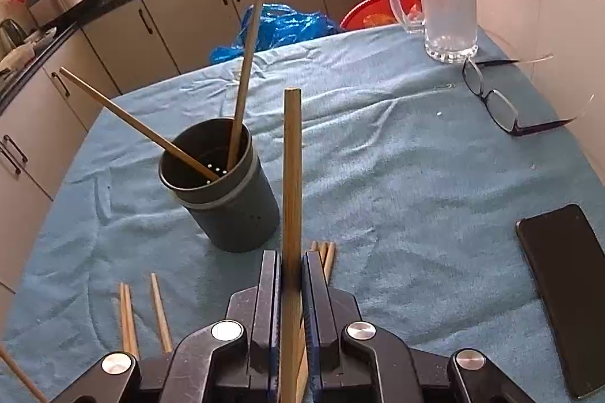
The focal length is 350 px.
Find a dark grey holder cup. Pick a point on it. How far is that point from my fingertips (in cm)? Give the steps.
Where the fingertips would meet: at (288, 266), depth ≈ 12.9 cm
Dark grey holder cup: at (235, 209), depth ≈ 28.0 cm
Forward = object depth − fingertip depth = 28.0 − 12.9 = 15.1 cm
Right of the fingertips ≈ -4.1 cm
Down from the fingertips ≈ -0.5 cm
Straight-line distance = √(forward² + right² + down²) = √(15.1² + (-4.1)² + (-0.5)²) = 15.7 cm
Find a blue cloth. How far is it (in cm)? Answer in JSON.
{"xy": [421, 190], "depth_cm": 31.6}
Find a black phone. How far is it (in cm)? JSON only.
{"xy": [571, 303], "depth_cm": 18.9}
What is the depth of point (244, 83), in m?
0.266
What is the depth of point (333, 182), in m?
0.354
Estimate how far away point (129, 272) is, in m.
0.340
